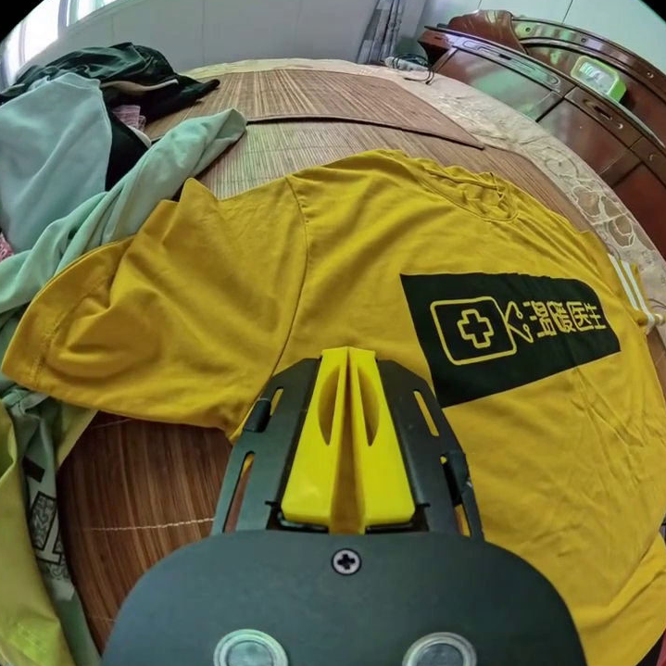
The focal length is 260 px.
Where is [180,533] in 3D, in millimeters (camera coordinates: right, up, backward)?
(-120, -147, -141)

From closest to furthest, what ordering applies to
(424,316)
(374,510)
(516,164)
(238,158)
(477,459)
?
1. (374,510)
2. (477,459)
3. (424,316)
4. (238,158)
5. (516,164)

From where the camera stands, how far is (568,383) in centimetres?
23.1

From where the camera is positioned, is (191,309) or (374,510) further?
(191,309)

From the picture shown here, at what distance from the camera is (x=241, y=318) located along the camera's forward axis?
0.733 ft

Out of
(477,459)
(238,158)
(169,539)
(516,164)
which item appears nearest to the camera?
(169,539)

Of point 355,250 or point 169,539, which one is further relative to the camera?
point 355,250

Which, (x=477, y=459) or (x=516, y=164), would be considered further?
(x=516, y=164)

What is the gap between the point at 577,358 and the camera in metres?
0.251

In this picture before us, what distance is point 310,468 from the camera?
0.069m

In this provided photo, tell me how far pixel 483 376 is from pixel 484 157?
2.121ft

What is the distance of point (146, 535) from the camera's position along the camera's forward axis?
0.133 metres

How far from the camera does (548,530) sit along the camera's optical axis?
15.0 cm

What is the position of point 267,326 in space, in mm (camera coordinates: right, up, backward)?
(-57, 6, -224)

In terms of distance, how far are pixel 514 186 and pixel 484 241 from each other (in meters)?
0.294

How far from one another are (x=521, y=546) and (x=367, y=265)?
0.321 m

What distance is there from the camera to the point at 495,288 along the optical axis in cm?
28.1

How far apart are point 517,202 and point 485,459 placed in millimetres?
514

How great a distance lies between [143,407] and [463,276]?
0.338 metres

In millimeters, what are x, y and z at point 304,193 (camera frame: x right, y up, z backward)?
(-39, 181, -314)

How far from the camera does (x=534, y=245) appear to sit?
13.88 inches

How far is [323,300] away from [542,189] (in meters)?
0.770

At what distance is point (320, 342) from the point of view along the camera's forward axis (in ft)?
0.731
